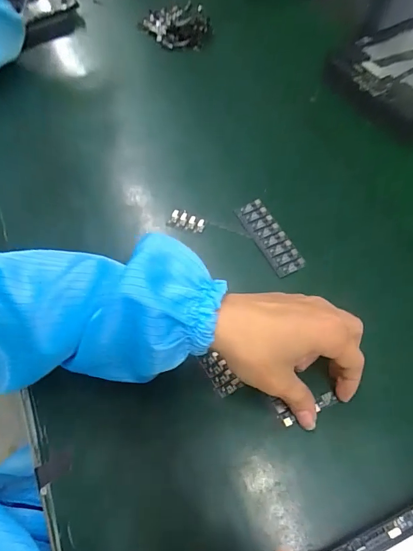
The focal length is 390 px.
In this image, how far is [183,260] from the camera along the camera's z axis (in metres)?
0.261

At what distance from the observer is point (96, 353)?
264 mm

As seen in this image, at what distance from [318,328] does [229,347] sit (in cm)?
5.9

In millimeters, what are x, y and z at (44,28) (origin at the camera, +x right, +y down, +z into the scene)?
(-224, -321, 633)

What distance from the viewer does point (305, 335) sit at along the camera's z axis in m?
0.250

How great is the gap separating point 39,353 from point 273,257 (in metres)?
0.222

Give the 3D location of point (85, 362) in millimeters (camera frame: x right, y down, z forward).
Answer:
(-86, 67, 271)

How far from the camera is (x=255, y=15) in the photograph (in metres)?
0.754

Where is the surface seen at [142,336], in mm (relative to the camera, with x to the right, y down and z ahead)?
(-37, 40, 227)

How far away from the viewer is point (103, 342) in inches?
10.08

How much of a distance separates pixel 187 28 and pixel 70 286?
455 millimetres

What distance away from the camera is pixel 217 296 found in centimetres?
25.1

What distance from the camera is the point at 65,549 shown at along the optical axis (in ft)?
0.803

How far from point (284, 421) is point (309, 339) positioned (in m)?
0.081

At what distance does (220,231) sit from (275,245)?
0.057 metres

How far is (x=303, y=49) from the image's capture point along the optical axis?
2.605ft

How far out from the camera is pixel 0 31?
53.6 cm
